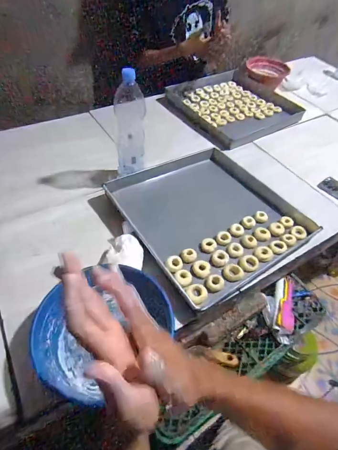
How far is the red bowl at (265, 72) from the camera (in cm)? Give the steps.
Edges: (246, 60), (284, 78)
True span ≈ 22.6 cm
Apparent span = √((284 − 246)² + (78 − 60)²) = 42 px
Focal length ≈ 280 px
Distance = focal length × true span / apparent span = 280 × 22.6 / 42 = 150.7 cm
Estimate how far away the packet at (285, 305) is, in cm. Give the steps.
Edges: (284, 277), (283, 343)
True span ≈ 19.7 cm
Apparent span = √((284 − 283)² + (343 − 277)²) = 66 px
Distance = focal length × true span / apparent span = 280 × 19.7 / 66 = 83.6 cm
